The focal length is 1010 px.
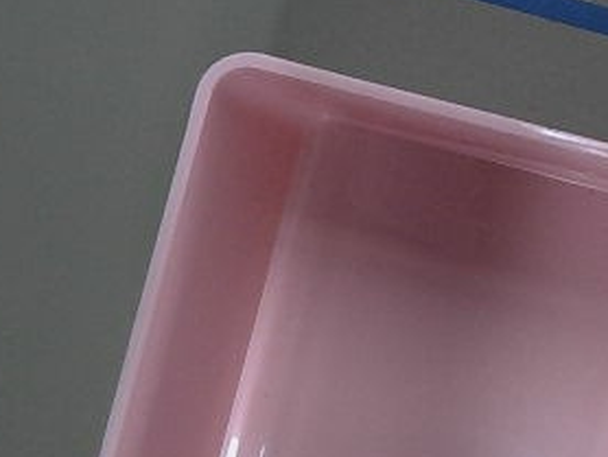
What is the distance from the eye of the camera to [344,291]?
1.259 feet

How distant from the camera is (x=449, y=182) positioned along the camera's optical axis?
0.373m

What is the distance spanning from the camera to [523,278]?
1.213ft

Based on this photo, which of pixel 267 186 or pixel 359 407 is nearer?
pixel 267 186

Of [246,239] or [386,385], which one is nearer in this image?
[246,239]

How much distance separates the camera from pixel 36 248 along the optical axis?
411mm

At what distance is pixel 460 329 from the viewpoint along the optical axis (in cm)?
37.6

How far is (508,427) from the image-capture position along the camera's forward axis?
37.4 cm

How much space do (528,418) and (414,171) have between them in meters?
0.100

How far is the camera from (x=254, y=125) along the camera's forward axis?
32.8 cm

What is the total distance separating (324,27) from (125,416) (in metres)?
0.165

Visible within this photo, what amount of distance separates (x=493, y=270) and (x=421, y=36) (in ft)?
0.302

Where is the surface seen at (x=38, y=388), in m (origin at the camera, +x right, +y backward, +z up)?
(-0.102, -0.413, -0.061)

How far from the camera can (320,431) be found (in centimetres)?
38.9

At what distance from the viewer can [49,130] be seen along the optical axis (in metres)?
0.407

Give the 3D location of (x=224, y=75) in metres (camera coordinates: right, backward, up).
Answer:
(-0.022, -0.286, 0.043)

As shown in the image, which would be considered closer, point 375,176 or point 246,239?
point 246,239

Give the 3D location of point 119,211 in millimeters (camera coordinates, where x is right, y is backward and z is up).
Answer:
(-71, -403, 7)

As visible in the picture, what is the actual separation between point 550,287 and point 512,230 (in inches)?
0.98

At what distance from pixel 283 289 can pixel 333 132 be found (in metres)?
0.063

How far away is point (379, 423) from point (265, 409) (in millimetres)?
43
